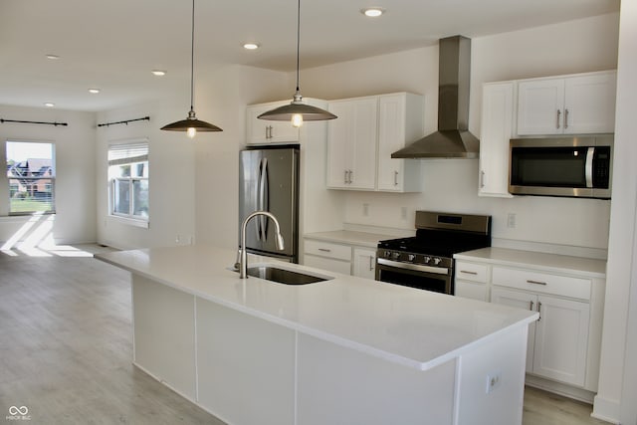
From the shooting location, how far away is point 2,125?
30.1 ft

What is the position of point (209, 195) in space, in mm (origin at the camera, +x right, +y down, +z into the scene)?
(-1231, -191, 6059)

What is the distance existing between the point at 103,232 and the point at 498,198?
809 cm

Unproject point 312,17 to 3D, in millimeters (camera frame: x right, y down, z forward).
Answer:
(-47, -1418, 3898)

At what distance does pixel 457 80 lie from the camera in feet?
14.5

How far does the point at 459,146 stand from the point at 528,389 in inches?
72.2

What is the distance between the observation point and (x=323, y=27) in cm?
416

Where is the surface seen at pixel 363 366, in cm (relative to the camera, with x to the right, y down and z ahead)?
(20, 69, 240)

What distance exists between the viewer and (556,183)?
3695 mm

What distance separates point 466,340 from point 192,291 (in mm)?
1469

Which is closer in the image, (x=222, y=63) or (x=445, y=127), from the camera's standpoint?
(x=445, y=127)

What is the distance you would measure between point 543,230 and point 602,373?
3.91 ft

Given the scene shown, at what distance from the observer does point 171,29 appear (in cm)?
425

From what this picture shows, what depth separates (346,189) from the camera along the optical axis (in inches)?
203

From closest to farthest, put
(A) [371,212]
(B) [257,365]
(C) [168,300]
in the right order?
(B) [257,365]
(C) [168,300]
(A) [371,212]

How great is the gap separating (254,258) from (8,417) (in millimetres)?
1749

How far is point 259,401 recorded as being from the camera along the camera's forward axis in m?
2.91

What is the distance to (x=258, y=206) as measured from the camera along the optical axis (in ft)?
17.7

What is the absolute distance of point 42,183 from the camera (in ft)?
32.2

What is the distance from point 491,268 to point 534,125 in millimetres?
1057

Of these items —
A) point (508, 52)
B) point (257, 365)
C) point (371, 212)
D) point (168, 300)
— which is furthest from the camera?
point (371, 212)

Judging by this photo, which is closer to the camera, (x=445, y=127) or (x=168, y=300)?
(x=168, y=300)

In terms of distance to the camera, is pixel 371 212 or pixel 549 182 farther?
pixel 371 212
